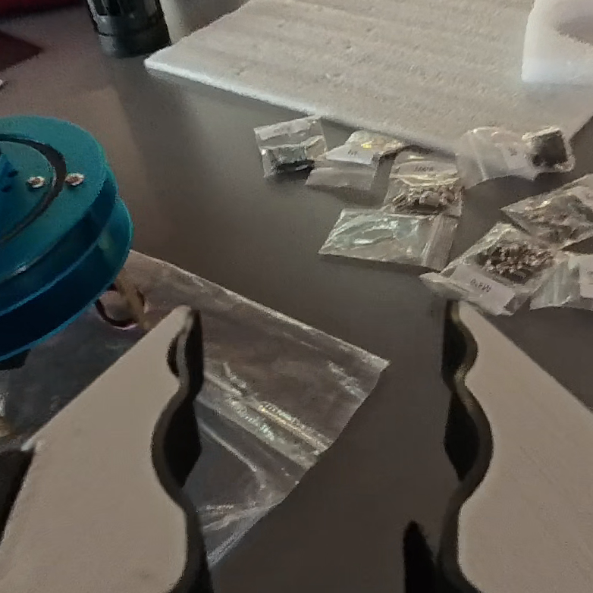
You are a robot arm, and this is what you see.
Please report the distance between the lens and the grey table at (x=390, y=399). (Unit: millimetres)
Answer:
230
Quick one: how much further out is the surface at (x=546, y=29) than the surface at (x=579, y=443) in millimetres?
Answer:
311
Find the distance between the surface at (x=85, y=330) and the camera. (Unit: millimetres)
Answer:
284
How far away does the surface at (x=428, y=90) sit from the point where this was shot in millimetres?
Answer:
396
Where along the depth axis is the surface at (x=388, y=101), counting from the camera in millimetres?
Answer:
394
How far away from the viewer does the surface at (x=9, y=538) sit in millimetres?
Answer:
76
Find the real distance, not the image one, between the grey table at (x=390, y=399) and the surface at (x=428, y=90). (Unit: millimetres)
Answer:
239
